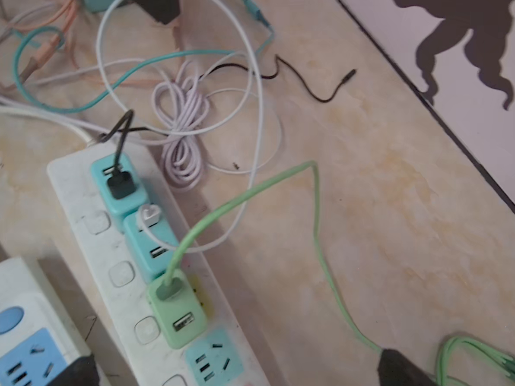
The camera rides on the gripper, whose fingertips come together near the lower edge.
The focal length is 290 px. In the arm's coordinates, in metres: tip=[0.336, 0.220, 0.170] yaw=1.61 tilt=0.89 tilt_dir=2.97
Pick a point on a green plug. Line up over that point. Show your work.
Green plug: at (180, 315)
Where the gripper would land: (188, 348)
Offset right in the image ≈ -0.011 m
Offset up in the image ≈ 0.018 m
Image right, in the arm's axes = (cos(yaw), sin(yaw)) = (cos(1.61), sin(1.61)) = (-0.039, 0.999)
Image up, in the arm's axes = (-sin(yaw), cos(yaw)) = (-0.999, -0.039)
Move = offset right × image right + offset up × image up = -0.011 × (-0.039, 0.999) + 0.018 × (-0.999, -0.039) = (-0.018, -0.012) m
New position = tip + move = (0.336, 0.220) + (-0.018, -0.012) = (0.318, 0.208) m
Length of the move = √((-0.018)² + (-0.012)²) = 0.022 m
Lined up before moving (within 0.02 m)? 0.022 ≥ 0.02, so no
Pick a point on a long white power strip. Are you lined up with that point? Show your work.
Long white power strip: at (122, 302)
Where the gripper would land: (188, 348)
Offset right in the image ≈ -0.050 m
Offset up in the image ≈ 0.029 m
Image right, in the arm's axes = (cos(yaw), sin(yaw)) = (cos(1.61), sin(1.61)) = (-0.039, 0.999)
Image up, in the arm's axes = (-sin(yaw), cos(yaw)) = (-0.999, -0.039)
Move = offset right × image right + offset up × image up = -0.050 × (-0.039, 0.999) + 0.029 × (-0.999, -0.039) = (-0.027, -0.051) m
New position = tip + move = (0.336, 0.220) + (-0.027, -0.051) = (0.309, 0.169) m
Length of the move = √((-0.027)² + (-0.051)²) = 0.058 m
Lined up (within 0.02 m)? 0.058 ≥ 0.02, so no
